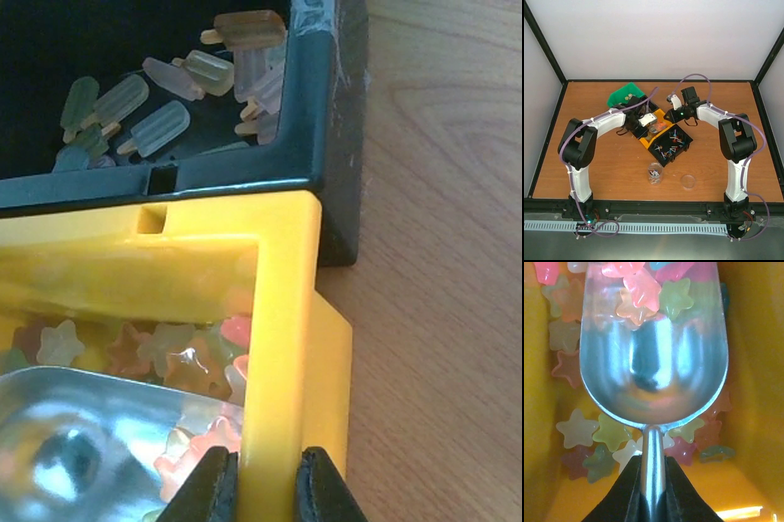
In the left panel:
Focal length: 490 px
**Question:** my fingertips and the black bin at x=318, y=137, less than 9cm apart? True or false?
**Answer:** True

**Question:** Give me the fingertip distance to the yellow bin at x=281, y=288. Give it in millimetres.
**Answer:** 36mm

